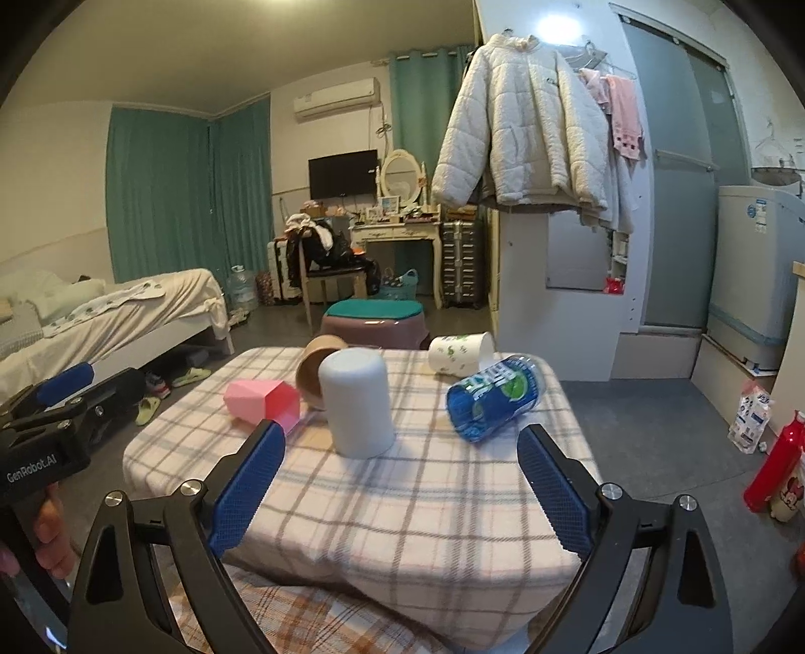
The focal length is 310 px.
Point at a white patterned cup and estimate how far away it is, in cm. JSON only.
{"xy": [461, 352], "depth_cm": 42.1}
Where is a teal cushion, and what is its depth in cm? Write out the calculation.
Location: (375, 309)
Endpoints: (328, 308), (422, 310)
Apparent size = sqrt((422 - 328)^2 + (310 - 308)^2) = 94 px
Actual size: about 31.3 cm
Depth = focal length * actual size / apparent size = 310 * 31.3 / 94 = 103.2 cm
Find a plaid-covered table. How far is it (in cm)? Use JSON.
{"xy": [403, 503], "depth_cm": 24.9}
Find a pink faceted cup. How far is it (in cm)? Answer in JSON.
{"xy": [264, 400], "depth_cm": 31.7}
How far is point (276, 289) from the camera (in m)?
2.913
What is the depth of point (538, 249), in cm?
115.9
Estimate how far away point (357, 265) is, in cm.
194.5
